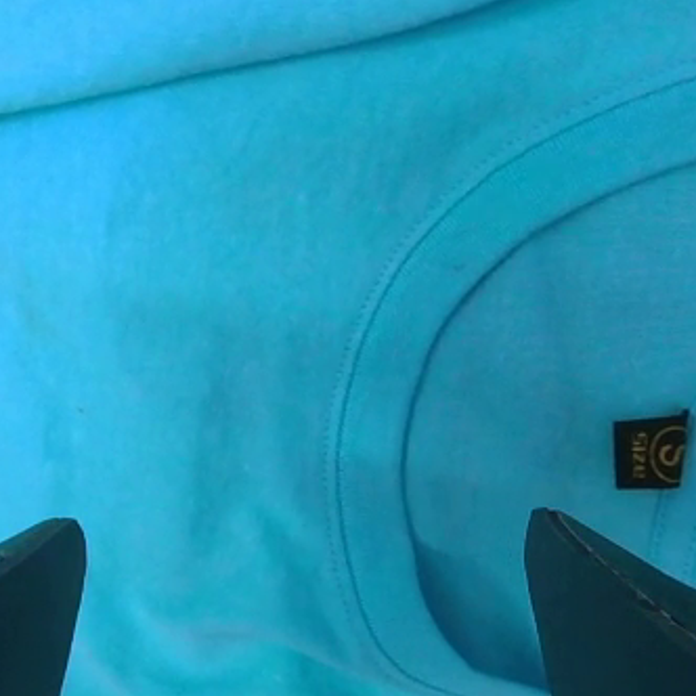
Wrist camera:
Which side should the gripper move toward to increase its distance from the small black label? left
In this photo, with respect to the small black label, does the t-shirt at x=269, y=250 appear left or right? left
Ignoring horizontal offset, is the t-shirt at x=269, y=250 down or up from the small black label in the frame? up
